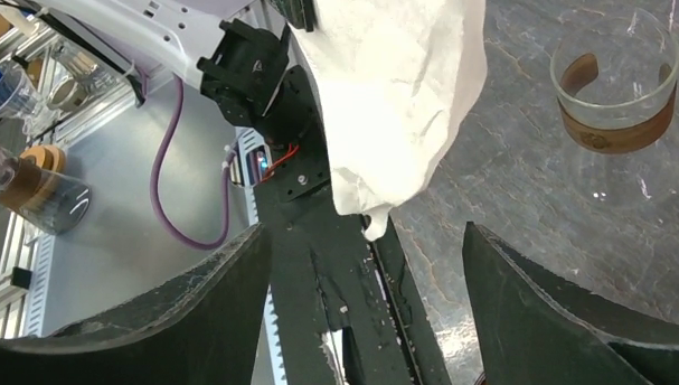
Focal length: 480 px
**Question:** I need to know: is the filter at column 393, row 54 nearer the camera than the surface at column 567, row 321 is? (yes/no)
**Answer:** No

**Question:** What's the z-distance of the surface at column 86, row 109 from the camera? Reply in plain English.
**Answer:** Along the camera's viewing axis, the surface at column 86, row 109 is 895 mm out.

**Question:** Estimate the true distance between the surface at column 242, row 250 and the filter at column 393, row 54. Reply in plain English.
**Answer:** Measured in 3D, the distance from the surface at column 242, row 250 to the filter at column 393, row 54 is 58 mm.

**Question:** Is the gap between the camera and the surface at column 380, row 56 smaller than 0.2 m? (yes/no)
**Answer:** Yes

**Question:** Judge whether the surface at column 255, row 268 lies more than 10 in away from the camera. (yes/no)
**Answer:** No

